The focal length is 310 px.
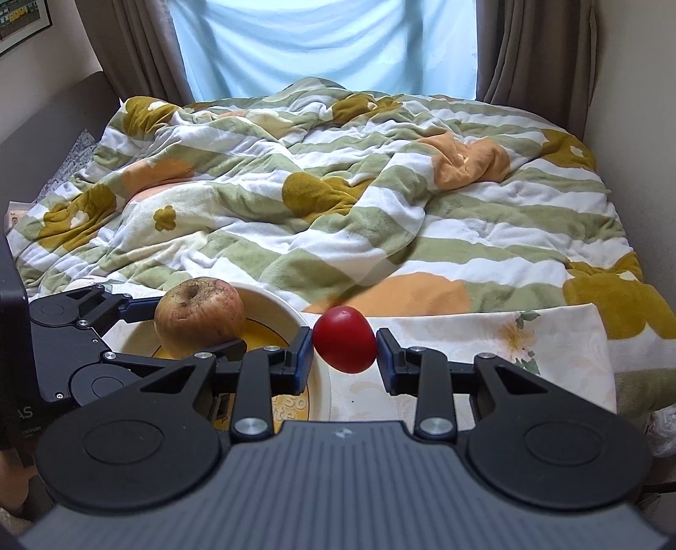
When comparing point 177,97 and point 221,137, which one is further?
point 177,97

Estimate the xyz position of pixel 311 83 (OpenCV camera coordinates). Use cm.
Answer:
(-11.3, -65.1, 103.2)

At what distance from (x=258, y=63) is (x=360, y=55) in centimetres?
45.5

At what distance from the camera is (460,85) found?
1115 mm

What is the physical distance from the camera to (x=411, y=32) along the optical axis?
0.982 metres

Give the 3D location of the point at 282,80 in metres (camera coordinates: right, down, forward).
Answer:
(-0.262, -0.797, 1.223)

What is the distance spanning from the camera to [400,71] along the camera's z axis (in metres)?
1.119

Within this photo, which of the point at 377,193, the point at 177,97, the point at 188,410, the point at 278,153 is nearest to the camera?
the point at 188,410

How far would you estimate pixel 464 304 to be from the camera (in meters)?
0.402

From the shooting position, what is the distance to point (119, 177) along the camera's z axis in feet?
2.421

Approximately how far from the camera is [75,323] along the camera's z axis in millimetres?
142

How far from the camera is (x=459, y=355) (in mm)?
230

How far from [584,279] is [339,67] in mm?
1197

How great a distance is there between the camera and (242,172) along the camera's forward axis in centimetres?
71.9

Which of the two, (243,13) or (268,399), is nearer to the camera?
(268,399)

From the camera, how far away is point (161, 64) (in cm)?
102.8

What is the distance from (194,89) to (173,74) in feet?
0.530

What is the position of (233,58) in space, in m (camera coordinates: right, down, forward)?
(-0.496, -0.923, 1.165)

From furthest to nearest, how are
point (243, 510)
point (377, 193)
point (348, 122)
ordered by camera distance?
point (348, 122) > point (377, 193) > point (243, 510)

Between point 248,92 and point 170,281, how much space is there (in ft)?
3.655

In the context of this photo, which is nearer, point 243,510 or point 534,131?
point 243,510

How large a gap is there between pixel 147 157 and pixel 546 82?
136.6 cm

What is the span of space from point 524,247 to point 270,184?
0.511 metres
